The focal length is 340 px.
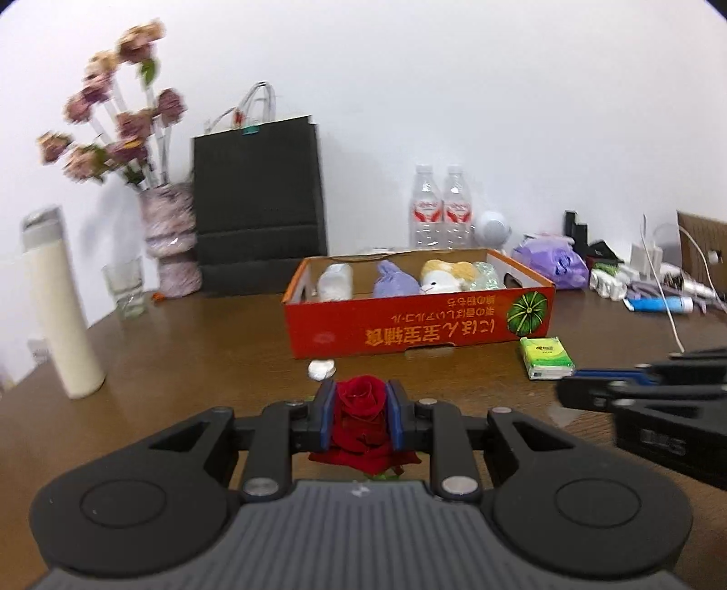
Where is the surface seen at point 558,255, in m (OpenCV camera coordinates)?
(0.377, -0.095, 0.572)

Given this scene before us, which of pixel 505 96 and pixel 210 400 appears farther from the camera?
pixel 505 96

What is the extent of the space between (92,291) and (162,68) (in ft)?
2.133

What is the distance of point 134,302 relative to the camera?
55.6 centimetres

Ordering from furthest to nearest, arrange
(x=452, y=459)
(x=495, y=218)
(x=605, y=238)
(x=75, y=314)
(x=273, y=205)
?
(x=605, y=238) > (x=495, y=218) > (x=273, y=205) > (x=75, y=314) > (x=452, y=459)

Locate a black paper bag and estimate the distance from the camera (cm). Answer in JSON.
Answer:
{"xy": [258, 204], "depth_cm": 58.7}

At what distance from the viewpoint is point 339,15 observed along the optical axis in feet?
1.779

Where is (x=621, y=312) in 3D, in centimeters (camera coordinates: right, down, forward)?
(43.6, 1.2, 44.9)

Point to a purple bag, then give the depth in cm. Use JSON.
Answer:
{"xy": [551, 266], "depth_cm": 54.6}

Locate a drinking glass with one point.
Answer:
(124, 290)

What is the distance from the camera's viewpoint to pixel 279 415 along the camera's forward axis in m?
0.093

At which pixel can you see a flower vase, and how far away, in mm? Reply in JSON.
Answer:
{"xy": [170, 245], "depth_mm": 602}

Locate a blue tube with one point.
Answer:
[658,304]

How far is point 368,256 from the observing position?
1.897 feet

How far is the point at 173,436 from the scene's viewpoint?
7.7cm

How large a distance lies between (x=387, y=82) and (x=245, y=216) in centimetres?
40.9

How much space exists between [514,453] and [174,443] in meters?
0.088

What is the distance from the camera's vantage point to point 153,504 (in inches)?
1.82

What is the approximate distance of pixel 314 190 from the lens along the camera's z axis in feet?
1.894

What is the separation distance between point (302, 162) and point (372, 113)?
0.684 ft

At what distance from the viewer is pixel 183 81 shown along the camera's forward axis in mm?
584

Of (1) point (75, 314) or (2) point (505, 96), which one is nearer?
(1) point (75, 314)

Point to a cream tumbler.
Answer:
(59, 309)
